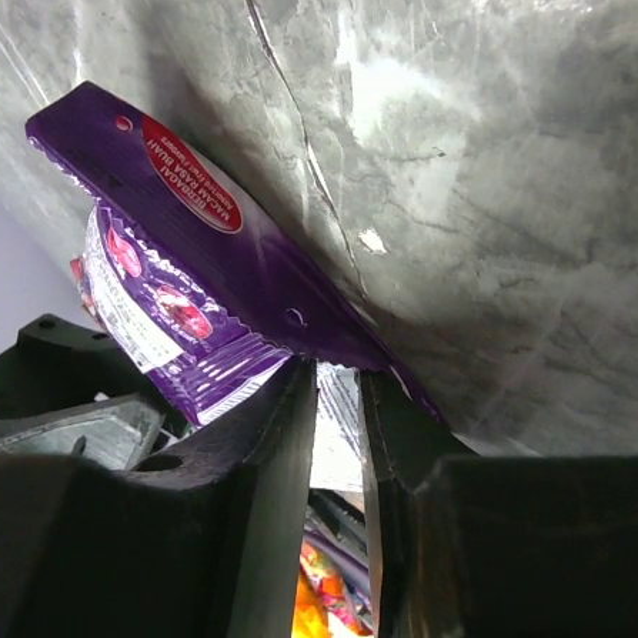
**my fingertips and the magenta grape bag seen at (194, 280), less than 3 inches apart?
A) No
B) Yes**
B)

